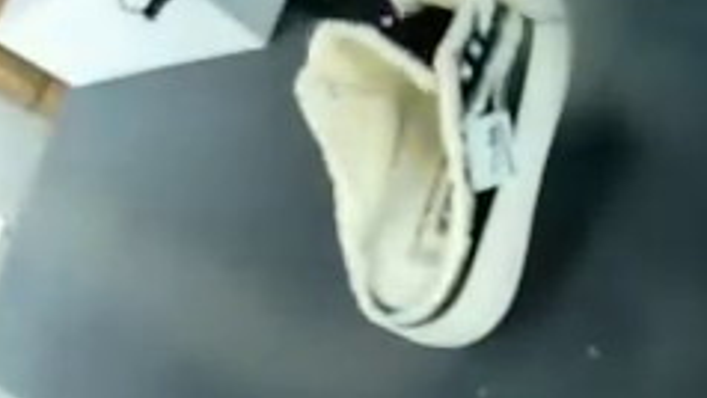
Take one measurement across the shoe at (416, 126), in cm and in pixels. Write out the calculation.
Physical size: about 13.4 cm
Edge pixels: (298, 97), (546, 158)
Size in pixels = sqrt((546 - 298)^2 + (158 - 97)^2) = 255 px
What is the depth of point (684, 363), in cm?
25.8
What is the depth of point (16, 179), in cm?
143.7
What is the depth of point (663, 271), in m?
0.278
